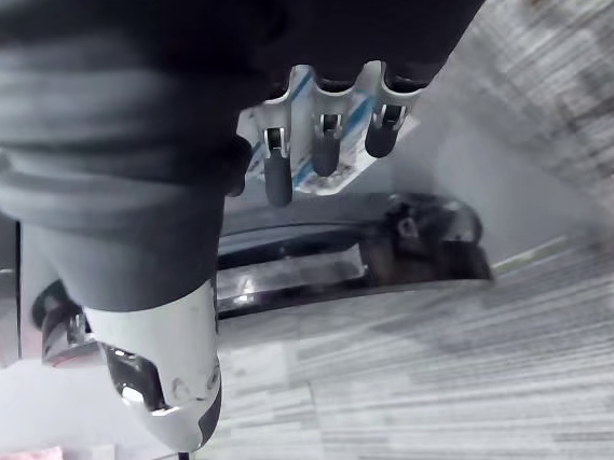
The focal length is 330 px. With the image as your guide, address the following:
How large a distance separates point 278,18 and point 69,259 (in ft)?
0.16

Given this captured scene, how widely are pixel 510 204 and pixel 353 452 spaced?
83.4cm

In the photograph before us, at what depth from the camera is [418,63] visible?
80 mm

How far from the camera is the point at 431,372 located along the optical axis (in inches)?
27.86

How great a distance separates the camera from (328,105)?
5.19 inches

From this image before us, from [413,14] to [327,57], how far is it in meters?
0.02

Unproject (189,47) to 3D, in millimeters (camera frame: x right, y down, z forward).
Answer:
(-15, -24, 42)

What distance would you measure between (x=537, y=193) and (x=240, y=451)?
1460 mm

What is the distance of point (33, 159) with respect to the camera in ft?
0.15

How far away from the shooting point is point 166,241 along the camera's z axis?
51 millimetres

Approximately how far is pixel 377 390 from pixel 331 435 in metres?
0.24

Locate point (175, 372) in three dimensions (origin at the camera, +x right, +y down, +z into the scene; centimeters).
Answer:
(-2.6, 2.8, 6.3)

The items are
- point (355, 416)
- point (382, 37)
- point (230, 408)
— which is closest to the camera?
point (382, 37)

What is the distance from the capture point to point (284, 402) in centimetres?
110.1

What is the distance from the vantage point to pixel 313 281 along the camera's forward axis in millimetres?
207

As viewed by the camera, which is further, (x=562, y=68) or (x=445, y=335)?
(x=445, y=335)

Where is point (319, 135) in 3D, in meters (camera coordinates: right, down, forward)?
(0.005, -0.043, 0.149)

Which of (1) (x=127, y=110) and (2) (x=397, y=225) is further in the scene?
(2) (x=397, y=225)

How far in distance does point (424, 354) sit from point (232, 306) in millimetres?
650

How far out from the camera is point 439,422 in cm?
68.2

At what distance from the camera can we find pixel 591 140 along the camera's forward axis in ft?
1.75

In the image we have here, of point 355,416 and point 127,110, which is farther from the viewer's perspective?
point 355,416

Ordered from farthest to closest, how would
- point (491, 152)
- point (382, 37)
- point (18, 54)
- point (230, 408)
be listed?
point (230, 408) → point (491, 152) → point (382, 37) → point (18, 54)
